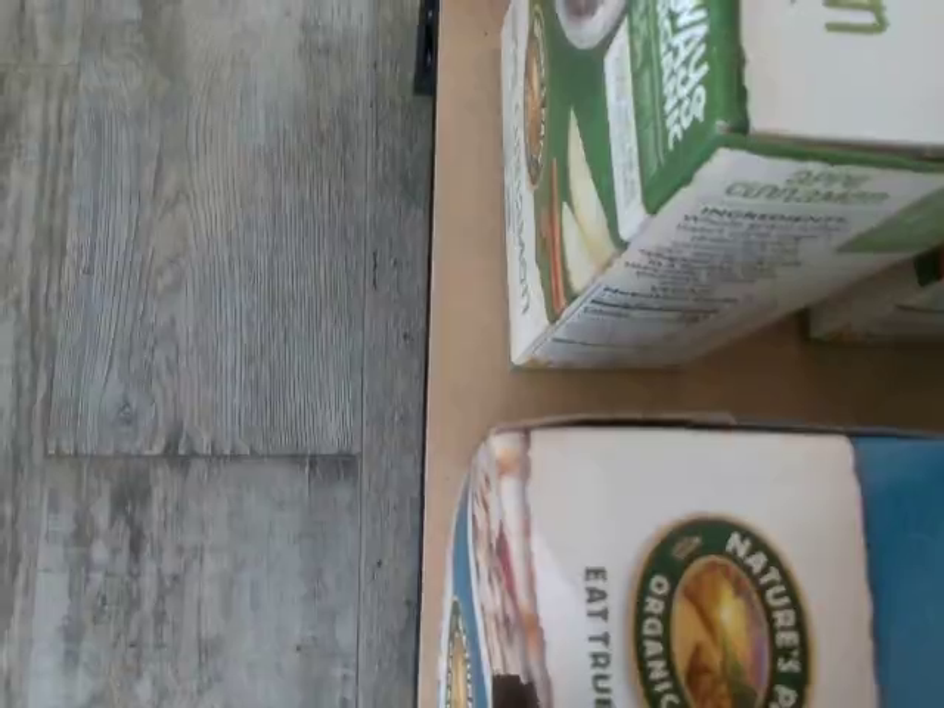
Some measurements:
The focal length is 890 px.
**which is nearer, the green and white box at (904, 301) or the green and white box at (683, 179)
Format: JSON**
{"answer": "green and white box at (683, 179)"}

